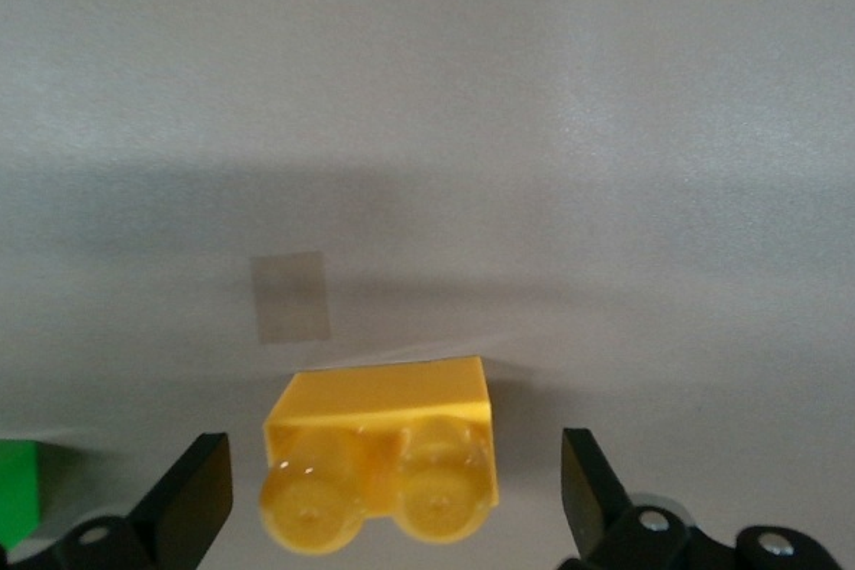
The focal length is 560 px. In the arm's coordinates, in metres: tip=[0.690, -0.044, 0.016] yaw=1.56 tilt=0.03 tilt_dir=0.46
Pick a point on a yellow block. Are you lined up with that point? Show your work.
Yellow block: at (382, 456)
Spot straight below the gripper: (399, 441)
Gap right in the picture ≈ -0.004 m
Gap up in the picture ≈ -0.001 m
Picture right, in the arm's axes = (cos(yaw), sin(yaw)) = (cos(1.56), sin(1.56)) = (0.011, 1.000)
Picture up, in the arm's axes = (-sin(yaw), cos(yaw)) = (-1.000, 0.011)
Move = gap right × picture right + gap up × picture up = -0.004 × (0.011, 1.000) + (-0.001) × (-1.000, 0.011) = (0.001, -0.004) m
New position = tip + move = (0.690, -0.044) + (0.001, -0.004) = (0.691, -0.048) m
Distance to move = √(0.001² + (-0.004)²) = 0.004 m
Lined up (within 0.02 m)? 0.004 < 0.02, so yes
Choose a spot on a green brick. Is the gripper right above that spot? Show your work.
Green brick: at (2, 491)
Spot straight below the gripper: (399, 441)
Gap right in the picture ≈ -0.125 m
Gap up in the picture ≈ -0.018 m
Picture right, in the arm's axes = (cos(yaw), sin(yaw)) = (cos(1.56), sin(1.56)) = (0.011, 1.000)
Picture up, in the arm's axes = (-sin(yaw), cos(yaw)) = (-1.000, 0.011)
Move = gap right × picture right + gap up × picture up = -0.125 × (0.011, 1.000) + (-0.018) × (-1.000, 0.011) = (0.017, -0.125) m
New position = tip + move = (0.690, -0.044) + (0.017, -0.125) = (0.707, -0.169) m
Distance to move = √(0.017² + (-0.125)²) = 0.126 m
Lined up (within 0.02 m)? 0.126 ≥ 0.02, so no
